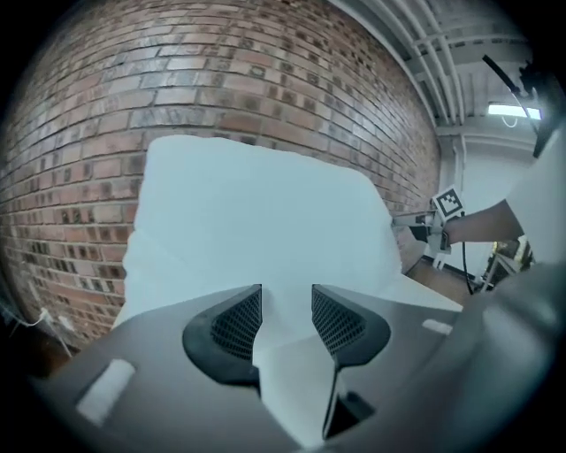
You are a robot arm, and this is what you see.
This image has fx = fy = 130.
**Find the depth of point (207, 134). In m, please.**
0.267 m.

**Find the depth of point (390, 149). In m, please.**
0.590 m.

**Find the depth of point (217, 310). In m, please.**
0.066 m.

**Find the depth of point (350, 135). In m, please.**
0.448 m.

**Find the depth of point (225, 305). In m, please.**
0.072 m.

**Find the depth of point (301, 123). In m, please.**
0.357 m.

